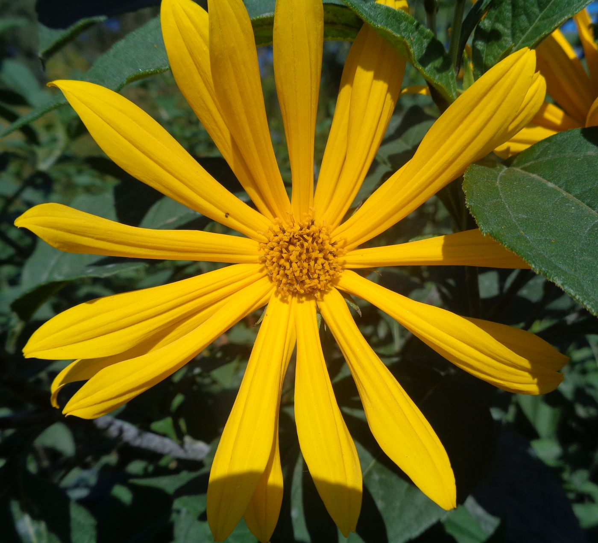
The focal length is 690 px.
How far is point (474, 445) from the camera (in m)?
0.162
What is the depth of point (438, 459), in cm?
13.9
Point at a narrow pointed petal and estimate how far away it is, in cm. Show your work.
Pixel: (131, 237)
Endpoints: (14, 221), (256, 255)
Apparent size = sqrt((256 - 14)**2 + (255 - 221)**2) = 244 px
Real size ~ 5.5 cm
Distance = focal length * real size / apparent size = 690 * 5.5 / 244 = 15.6 cm
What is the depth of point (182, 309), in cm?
16.2
